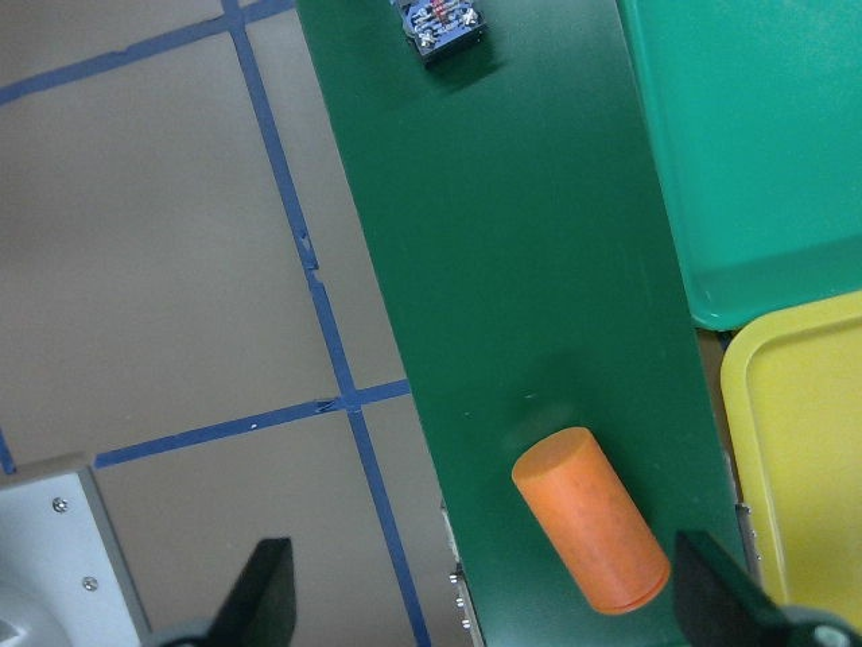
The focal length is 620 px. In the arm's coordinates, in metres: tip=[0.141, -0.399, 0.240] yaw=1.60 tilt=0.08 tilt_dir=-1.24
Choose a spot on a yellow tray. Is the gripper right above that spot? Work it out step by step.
Yellow tray: pixel (791, 370)
Spot straight below the gripper: (480, 396)
Error right in the image ~ 0.192 m
Error up in the image ~ -0.001 m
Image right, in the arm's axes = (cos(yaw), sin(yaw)) = (cos(1.60), sin(1.60)) = (-0.029, 1.000)
Image up, in the arm's axes = (-sin(yaw), cos(yaw)) = (-1.000, -0.029)
Move = error right * image right + error up * image up = 0.192 * (-0.029, 1.000) + (-0.001) * (-1.000, -0.029) = (-0.005, 0.192) m
Target = tip + move = (0.141, -0.399) + (-0.005, 0.192) = (0.136, -0.207) m
Length of the move = sqrt((-0.005)**2 + 0.192**2) = 0.192 m
Lined up (within 0.02 m)? 0.192 >= 0.02, so no
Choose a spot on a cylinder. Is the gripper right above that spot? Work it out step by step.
Cylinder: pixel (570, 485)
Spot straight below the gripper: (480, 396)
Error right in the image ~ 0.042 m
Error up in the image ~ -0.035 m
Image right, in the arm's axes = (cos(yaw), sin(yaw)) = (cos(1.60), sin(1.60)) = (-0.029, 1.000)
Image up, in the arm's axes = (-sin(yaw), cos(yaw)) = (-1.000, -0.029)
Move = error right * image right + error up * image up = 0.042 * (-0.029, 1.000) + (-0.035) * (-1.000, -0.029) = (0.034, 0.043) m
Target = tip + move = (0.141, -0.399) + (0.034, 0.043) = (0.175, -0.356) m
Length of the move = sqrt(0.034**2 + 0.043**2) = 0.055 m
Lined up (within 0.02 m)? 0.055 >= 0.02, so no
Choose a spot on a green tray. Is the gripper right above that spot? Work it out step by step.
Green tray: pixel (749, 84)
Spot straight below the gripper: (480, 396)
Error right in the image ~ 0.157 m
Error up in the image ~ 0.169 m
Image right, in the arm's axes = (cos(yaw), sin(yaw)) = (cos(1.60), sin(1.60)) = (-0.029, 1.000)
Image up, in the arm's axes = (-sin(yaw), cos(yaw)) = (-1.000, -0.029)
Move = error right * image right + error up * image up = 0.157 * (-0.029, 1.000) + 0.169 * (-1.000, -0.029) = (-0.174, 0.152) m
Target = tip + move = (0.141, -0.399) + (-0.174, 0.152) = (-0.033, -0.247) m
Length of the move = sqrt((-0.174)**2 + 0.152**2) = 0.231 m
Lined up (within 0.02 m)? 0.231 >= 0.02, so no
